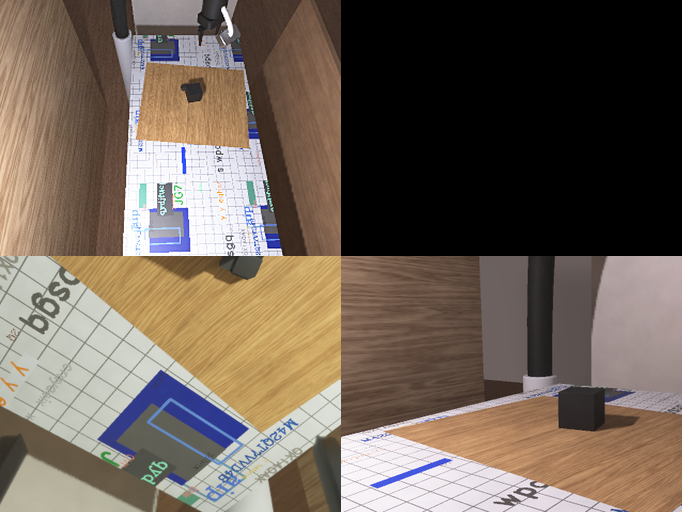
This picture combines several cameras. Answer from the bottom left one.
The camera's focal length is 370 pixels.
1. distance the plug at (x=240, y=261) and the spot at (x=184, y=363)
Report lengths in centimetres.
roughly 13.2 cm
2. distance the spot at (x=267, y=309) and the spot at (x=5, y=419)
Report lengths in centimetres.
roughly 53.6 cm
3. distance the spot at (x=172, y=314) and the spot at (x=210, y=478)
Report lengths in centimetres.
roughly 24.9 cm
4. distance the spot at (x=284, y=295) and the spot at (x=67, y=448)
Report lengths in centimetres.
roughly 54.0 cm
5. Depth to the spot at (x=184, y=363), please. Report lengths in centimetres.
roughly 41.0 cm
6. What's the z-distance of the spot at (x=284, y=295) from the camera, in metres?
roughly 0.352 m
